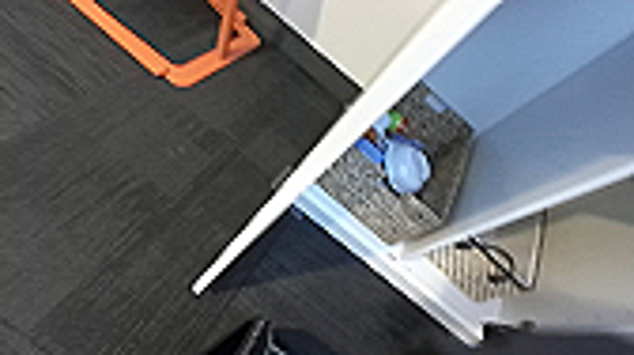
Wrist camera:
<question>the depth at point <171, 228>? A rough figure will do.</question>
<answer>The camera is 31 inches from point <171, 228>.</answer>
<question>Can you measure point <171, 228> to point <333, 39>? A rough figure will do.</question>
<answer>I get 31 inches.</answer>
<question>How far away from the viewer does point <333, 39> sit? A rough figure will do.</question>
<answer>44 inches from the camera.</answer>
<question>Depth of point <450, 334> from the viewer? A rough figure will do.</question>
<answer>Around 41 inches.</answer>
